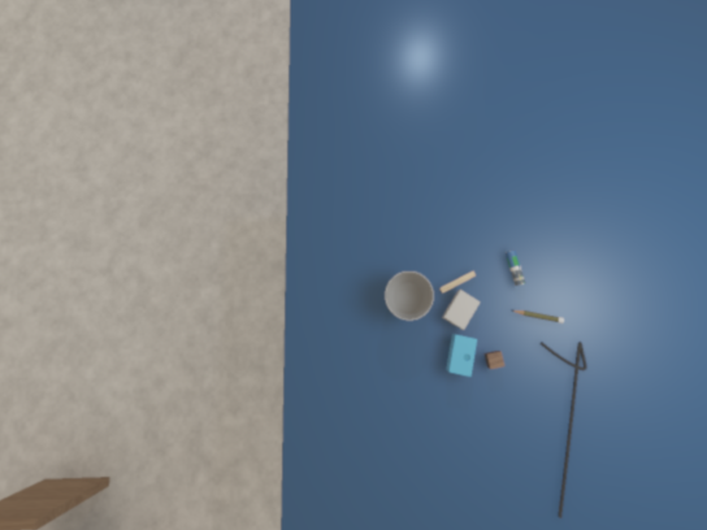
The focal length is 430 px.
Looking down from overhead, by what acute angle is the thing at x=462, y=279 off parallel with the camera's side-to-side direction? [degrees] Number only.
26

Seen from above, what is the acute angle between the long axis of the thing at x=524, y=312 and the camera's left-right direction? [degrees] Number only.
12

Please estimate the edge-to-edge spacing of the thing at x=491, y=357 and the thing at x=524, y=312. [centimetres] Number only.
8.3

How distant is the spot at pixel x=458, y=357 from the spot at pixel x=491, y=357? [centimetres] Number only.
6.8

